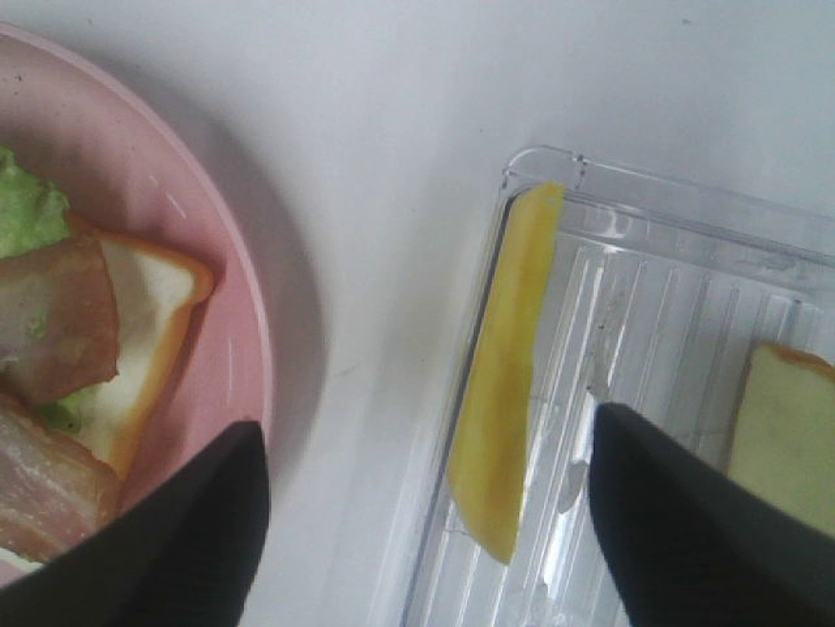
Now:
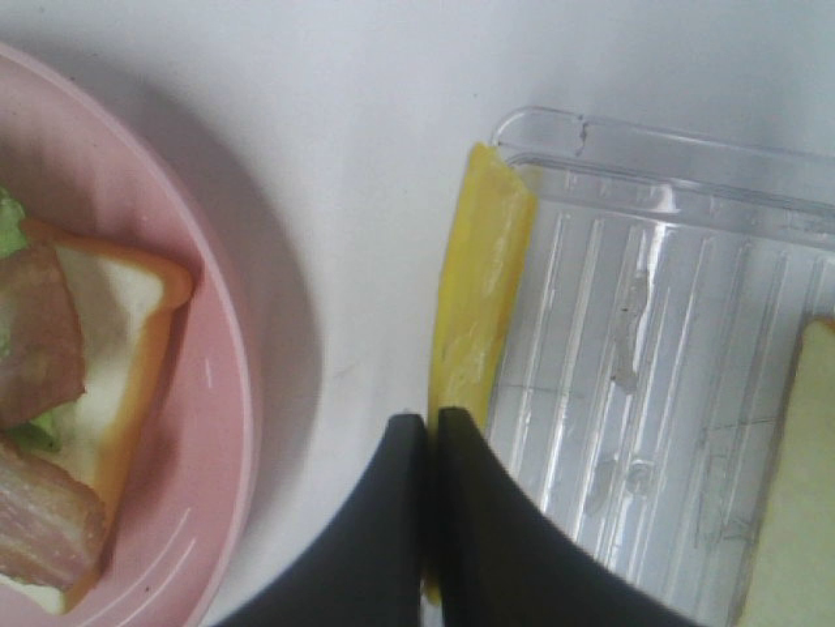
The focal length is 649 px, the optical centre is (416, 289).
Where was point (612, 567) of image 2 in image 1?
[579, 562]
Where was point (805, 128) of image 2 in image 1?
[759, 180]
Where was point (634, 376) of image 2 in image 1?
[607, 388]
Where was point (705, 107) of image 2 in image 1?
[676, 156]
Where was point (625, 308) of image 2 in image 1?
[602, 326]
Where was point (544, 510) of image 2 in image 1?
[523, 506]
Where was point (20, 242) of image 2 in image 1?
[64, 231]
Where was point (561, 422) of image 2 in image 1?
[541, 427]
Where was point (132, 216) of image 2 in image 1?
[162, 215]
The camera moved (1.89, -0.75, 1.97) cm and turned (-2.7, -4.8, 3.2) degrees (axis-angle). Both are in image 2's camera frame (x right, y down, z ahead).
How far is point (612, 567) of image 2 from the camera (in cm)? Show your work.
Match in image 1: (579, 562)
Lens distortion: small
Without the rotation = (579, 562) rotated by (2.7, 4.8, -3.2) degrees = (649, 522)
Disparity in y = 522 − 567 = -45 px
Pixels from centre = 522 − 289 = 233 px
Depth = (focal length × move down − pixels from centre × move ahead) ÷ disparity = (649 × (-0.75) − 233 × 1.97) ÷ (-45) = (-486.75 − 459.01) ÷ (-45) = -945.76 ÷ (-45) = 21.0 cm
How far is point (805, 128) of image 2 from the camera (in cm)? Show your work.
Match in image 1: (759, 180)
Lens distortion: small
Without the rotation = (759, 180) rotated by (2.7, 4.8, -3.2) degrees = (828, 120)
Disparity in x = 828 − 805 = 23 px
Pixels from centre = 828 − 416 = 412 px
Depth = (focal length × move right − pixels from centre × move ahead) ÷ disparity = (649 × 1.89 − 412 × 1.97) ÷ 23 = (1226.61 − 811.64) ÷ 23 = 414.97 ÷ 23 = 18.0 cm
